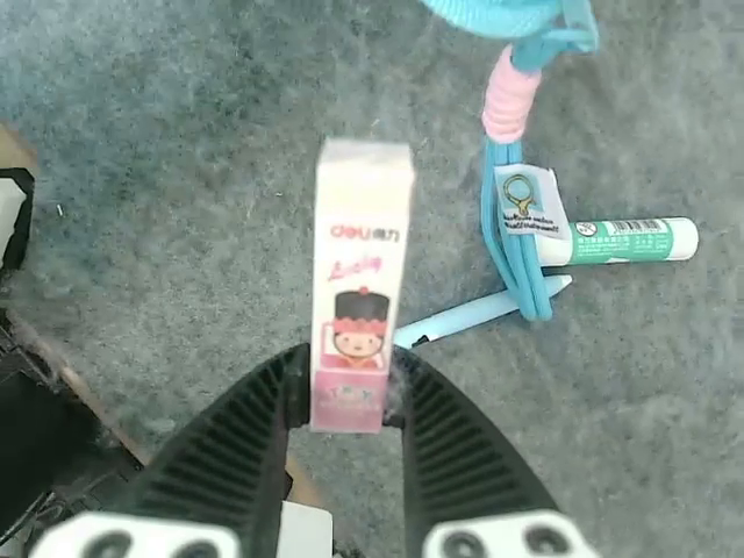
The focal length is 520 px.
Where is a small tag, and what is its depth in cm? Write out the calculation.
Pixel: (530, 204)
Opposite edges: (525, 163), (537, 233)
Apparent span = sqrt((537 - 525)**2 + (233 - 163)**2) = 71 px
Actual span ~ 3.2 cm
Distance = focal length * actual span / apparent span = 520 * 3.2 / 71 = 23.4 cm
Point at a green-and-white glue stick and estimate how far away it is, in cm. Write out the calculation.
Pixel: (670, 238)
Opposite edges: (537, 245), (698, 237)
Apparent span = sqrt((698 - 537)**2 + (245 - 237)**2) = 161 px
Actual span ~ 7.7 cm
Distance = focal length * actual span / apparent span = 520 * 7.7 / 161 = 24.9 cm
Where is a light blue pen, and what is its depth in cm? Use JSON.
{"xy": [492, 307], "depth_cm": 24.3}
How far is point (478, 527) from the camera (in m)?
0.079
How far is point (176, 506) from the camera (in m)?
0.082
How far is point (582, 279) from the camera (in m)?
0.252
